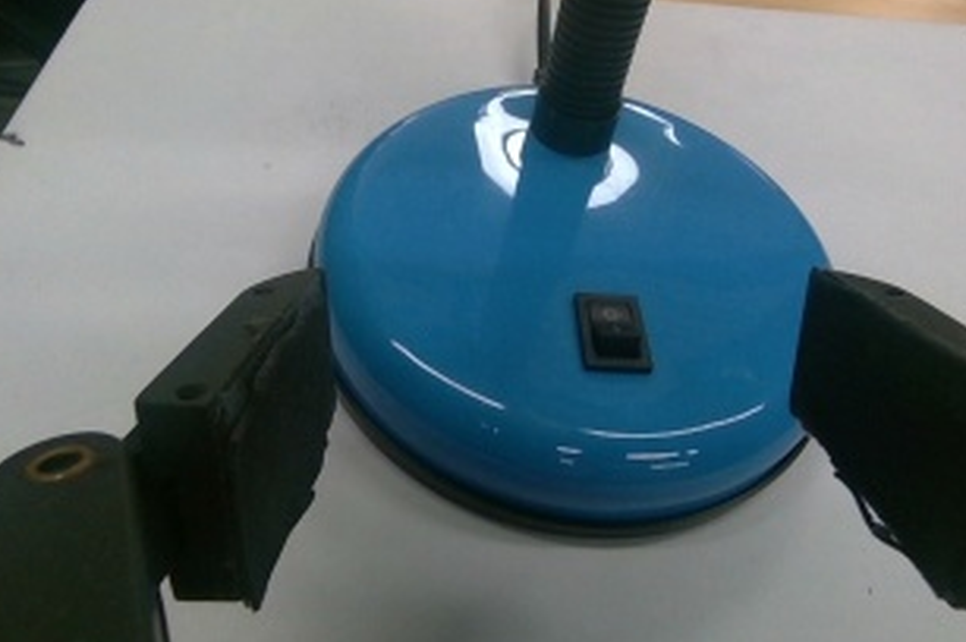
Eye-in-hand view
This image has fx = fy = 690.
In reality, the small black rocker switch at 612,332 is 1.4 cm wide.
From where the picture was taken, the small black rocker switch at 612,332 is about 15.2 cm away.
